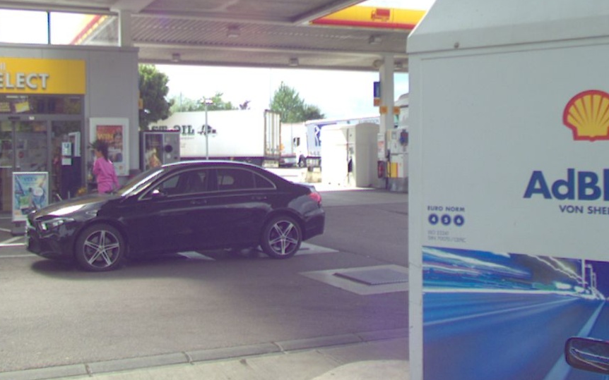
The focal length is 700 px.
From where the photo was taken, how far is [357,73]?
31.6 metres

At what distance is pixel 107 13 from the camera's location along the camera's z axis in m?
16.9

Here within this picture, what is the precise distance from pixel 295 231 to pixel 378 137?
17.6 meters

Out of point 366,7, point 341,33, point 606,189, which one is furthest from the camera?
point 341,33

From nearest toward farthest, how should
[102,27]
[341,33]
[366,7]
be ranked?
1. [102,27]
2. [366,7]
3. [341,33]

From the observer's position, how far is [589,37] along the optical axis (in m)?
3.29

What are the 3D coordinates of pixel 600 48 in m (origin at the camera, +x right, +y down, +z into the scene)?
(1.31, -0.62, 3.27)

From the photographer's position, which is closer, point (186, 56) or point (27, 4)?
point (27, 4)

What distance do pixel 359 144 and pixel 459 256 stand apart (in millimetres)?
16690

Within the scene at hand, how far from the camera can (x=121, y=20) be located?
16.7 meters

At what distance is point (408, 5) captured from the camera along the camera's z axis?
20.9 meters

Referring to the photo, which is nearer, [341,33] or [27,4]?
[27,4]

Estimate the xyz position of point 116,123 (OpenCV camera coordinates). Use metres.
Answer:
(-4.53, -1.57, 16.58)

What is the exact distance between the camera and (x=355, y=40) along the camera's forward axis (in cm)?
2321

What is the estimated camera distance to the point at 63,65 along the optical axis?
16029 millimetres

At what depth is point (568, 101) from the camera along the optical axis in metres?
3.35

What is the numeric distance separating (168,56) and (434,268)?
59.8ft

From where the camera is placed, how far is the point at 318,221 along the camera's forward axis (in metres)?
10.9

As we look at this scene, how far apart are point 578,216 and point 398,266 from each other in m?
6.60

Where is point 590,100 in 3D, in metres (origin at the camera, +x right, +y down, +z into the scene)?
(1.32, -0.41, 3.43)

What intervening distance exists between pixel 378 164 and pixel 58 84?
48.5 ft

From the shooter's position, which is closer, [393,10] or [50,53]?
[50,53]

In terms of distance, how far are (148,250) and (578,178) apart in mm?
7183
